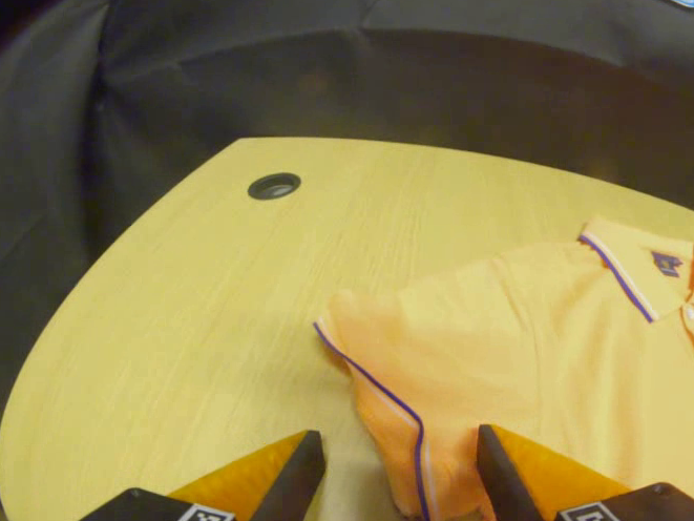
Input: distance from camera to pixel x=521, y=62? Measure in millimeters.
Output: 294
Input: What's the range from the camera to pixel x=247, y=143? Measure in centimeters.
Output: 47.8
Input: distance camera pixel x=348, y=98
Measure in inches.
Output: 16.1
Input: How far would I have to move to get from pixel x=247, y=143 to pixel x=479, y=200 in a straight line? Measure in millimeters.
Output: 359
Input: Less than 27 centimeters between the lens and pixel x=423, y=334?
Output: yes
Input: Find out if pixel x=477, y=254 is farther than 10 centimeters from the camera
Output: yes
